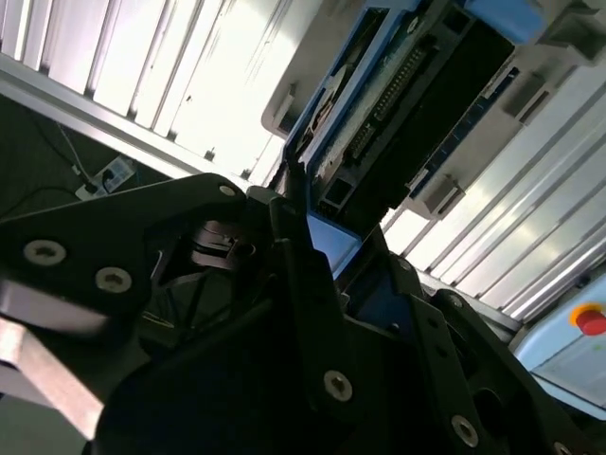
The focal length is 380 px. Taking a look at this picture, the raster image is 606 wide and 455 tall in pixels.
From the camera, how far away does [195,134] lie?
14.18 inches

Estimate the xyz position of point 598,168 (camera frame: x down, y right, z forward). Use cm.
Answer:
(-5.8, 29.9, 37.3)

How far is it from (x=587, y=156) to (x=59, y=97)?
0.508 metres

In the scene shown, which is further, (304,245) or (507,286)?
(507,286)

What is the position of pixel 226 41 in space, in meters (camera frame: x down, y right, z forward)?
(-0.157, -0.063, 0.318)

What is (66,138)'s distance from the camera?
121.8cm

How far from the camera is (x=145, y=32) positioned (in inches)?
12.36

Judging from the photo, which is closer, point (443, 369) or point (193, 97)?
point (443, 369)

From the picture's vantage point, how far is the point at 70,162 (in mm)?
1259

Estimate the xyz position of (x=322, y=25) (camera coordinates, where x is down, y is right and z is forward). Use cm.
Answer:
(-16.4, 1.7, 30.5)

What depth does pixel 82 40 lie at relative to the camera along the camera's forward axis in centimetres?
31.7

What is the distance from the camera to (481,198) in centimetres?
39.3

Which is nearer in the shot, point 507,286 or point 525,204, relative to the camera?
point 525,204

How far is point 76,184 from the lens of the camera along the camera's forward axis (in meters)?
1.298

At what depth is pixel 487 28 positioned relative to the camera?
0.301 feet

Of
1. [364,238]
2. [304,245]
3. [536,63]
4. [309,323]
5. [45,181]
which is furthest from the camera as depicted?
[45,181]

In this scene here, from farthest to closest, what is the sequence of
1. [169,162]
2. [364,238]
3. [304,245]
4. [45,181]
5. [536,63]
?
[45,181] > [169,162] > [536,63] > [364,238] > [304,245]

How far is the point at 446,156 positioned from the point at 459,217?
9.7 centimetres

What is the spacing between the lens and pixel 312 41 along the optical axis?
1.023 feet

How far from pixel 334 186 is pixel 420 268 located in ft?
1.176

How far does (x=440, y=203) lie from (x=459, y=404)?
311 millimetres

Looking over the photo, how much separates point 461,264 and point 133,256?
42.8 centimetres

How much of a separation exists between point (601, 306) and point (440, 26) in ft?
1.549
